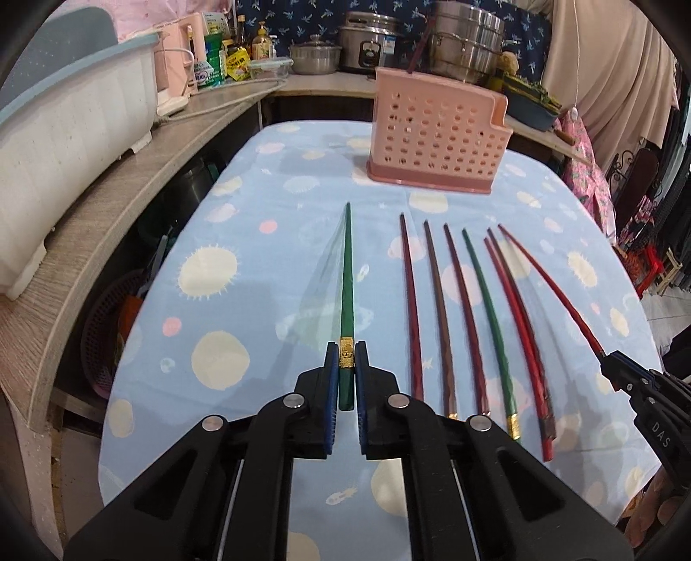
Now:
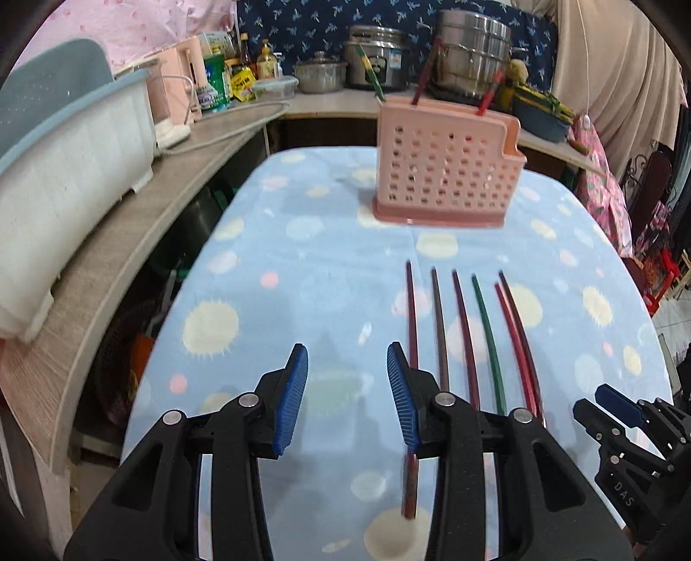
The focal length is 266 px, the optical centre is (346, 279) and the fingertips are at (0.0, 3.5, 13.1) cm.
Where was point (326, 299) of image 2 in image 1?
[324, 242]
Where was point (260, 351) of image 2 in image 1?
[258, 289]
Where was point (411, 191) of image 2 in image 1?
[405, 153]
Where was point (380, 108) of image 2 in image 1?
[375, 81]
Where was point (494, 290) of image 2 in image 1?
[484, 244]
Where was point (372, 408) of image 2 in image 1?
[373, 342]
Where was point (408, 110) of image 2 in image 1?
[405, 78]
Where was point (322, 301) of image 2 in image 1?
[320, 244]
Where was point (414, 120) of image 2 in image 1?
[410, 87]
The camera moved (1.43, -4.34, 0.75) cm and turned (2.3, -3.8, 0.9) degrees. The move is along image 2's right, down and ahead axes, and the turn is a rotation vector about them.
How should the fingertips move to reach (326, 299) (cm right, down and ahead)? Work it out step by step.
Same point in image 1: (324, 242)
Lens distortion: small
Corrected for the turn = (324, 242) rotated by (-2.3, 3.8, -0.9) degrees = (341, 253)
Parallax in y = 253 − 299 = -46 px
Pixels from centre = 253 − 279 = -26 px
Depth = (focal length × move down − pixels from centre × move ahead) ÷ parallax = (266 × (-4.34) − (-26) × 0.75) ÷ (-46) = (-1154.44 − (-19.5)) ÷ (-46) = -1134.94 ÷ (-46) = 24.7 cm
Right of the camera = (x − centre x) × depth ÷ focal length = (326 − 346) × 24.7 ÷ 266 = -1.9 cm
Down from the camera = (y − centre y) × depth ÷ focal length = (299 − 279) × 24.7 ÷ 266 = 1.9 cm
From the fingertips = (right, down, depth) − fingertips = (-1.9, 1.9, 24.7) − (0.0, 3.5, 13.1) = (-1.9, -1.6, 11.6) cm
Between the fingers? no
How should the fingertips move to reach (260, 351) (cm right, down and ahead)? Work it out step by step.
Same point in image 1: (258, 289)
Lens distortion: too large to triangulate
Estimated depth ≈ 21.5 cm
Right of the camera ≈ -7.4 cm
Down from the camera ≈ 6.2 cm
From the fingertips = (right, down, depth) − fingertips = (-7.4, 6.2, 21.5) − (0.0, 3.5, 13.1) = (-7.4, 2.7, 8.4) cm
Between the fingers? no
